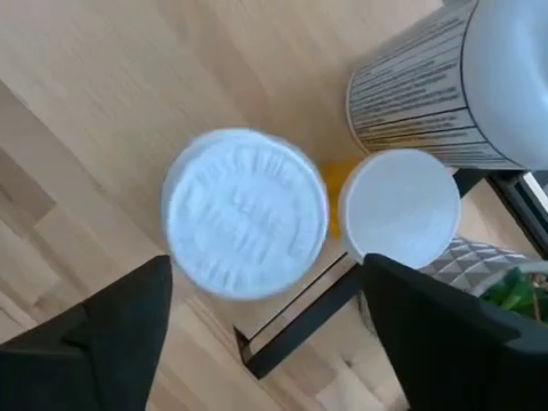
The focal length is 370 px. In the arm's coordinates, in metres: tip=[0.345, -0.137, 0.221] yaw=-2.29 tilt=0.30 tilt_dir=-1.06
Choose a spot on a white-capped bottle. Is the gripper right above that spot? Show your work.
White-capped bottle: at (246, 228)
Spot straight below the gripper: (273, 269)
Offset right in the picture: about -0.009 m
Offset up in the picture: about 0.013 m
Picture right, in the arm's axes = (cos(yaw), sin(yaw)) = (cos(-2.29), sin(-2.29)) = (-0.659, -0.752)
Picture up, in the arm's axes = (-sin(yaw), cos(yaw)) = (0.752, -0.659)
Move = offset right * picture right + offset up * picture up = -0.009 * (-0.659, -0.752) + 0.013 * (0.752, -0.659) = (0.016, -0.002) m
New position = tip + move = (0.345, -0.137) + (0.016, -0.002) = (0.361, -0.139) m
Length of the move = sqrt(0.016^2 + (-0.002)^2) = 0.016 m
Lined up (within 0.02 m)? 0.016 < 0.02, so yes
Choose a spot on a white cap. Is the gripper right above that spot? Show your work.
White cap: at (399, 217)
Spot straight below the gripper: (273, 269)
Offset right in the picture: about 0.046 m
Offset up in the picture: about 0.013 m
Picture right, in the arm's axes = (cos(yaw), sin(yaw)) = (cos(-2.29), sin(-2.29)) = (-0.659, -0.752)
Picture up, in the arm's axes = (-sin(yaw), cos(yaw)) = (0.752, -0.659)
Move = offset right * picture right + offset up * picture up = 0.046 * (-0.659, -0.752) + 0.013 * (0.752, -0.659) = (-0.021, -0.043) m
New position = tip + move = (0.345, -0.137) + (-0.021, -0.043) = (0.324, -0.180) m
Length of the move = sqrt((-0.021)^2 + (-0.043)^2) = 0.048 m
Lined up (within 0.02 m)? 0.048 >= 0.02, so no
